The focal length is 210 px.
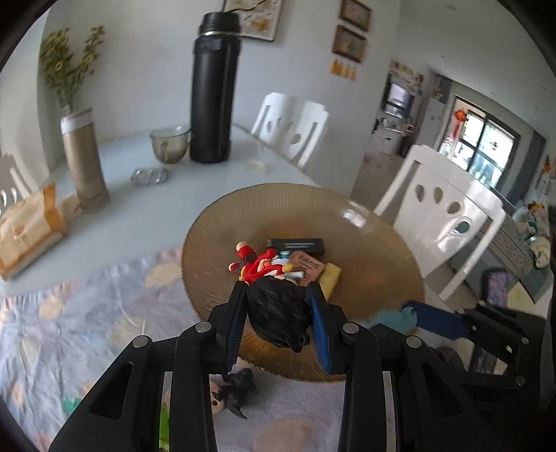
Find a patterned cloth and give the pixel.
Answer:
[70, 319]

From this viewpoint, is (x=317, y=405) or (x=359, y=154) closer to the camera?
(x=317, y=405)

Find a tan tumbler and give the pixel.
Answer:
(83,160)

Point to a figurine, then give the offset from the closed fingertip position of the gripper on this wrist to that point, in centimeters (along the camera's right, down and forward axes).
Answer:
[274,306], offset (0.0, 0.0, -3.3)

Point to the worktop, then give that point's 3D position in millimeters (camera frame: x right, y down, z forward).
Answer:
(146, 216), at (-223, -28, 320)

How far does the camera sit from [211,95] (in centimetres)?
37.9

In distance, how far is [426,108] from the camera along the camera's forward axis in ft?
10.995

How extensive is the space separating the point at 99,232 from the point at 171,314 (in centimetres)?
21.3

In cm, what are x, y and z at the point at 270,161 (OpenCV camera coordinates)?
(-1.4, -19.2, 56.0)

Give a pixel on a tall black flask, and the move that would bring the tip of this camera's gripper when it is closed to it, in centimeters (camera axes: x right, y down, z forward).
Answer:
(212, 93), offset (-13.6, -33.3, 24.5)

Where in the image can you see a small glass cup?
(168, 146)

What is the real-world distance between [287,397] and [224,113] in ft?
1.661

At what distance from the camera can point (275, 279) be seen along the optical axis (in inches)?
4.34

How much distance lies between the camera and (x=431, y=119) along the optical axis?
3.378 metres

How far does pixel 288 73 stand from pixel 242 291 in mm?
1100

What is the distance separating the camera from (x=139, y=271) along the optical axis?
0.774 ft

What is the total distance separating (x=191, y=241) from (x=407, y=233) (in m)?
0.618

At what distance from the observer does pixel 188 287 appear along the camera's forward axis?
159 millimetres

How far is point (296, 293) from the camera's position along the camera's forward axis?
10.4 centimetres

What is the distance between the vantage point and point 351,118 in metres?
1.225

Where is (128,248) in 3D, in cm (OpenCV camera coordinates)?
(-21.6, 2.4, 26.0)

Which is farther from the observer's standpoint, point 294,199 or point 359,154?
point 359,154

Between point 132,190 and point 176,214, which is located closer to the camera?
point 176,214
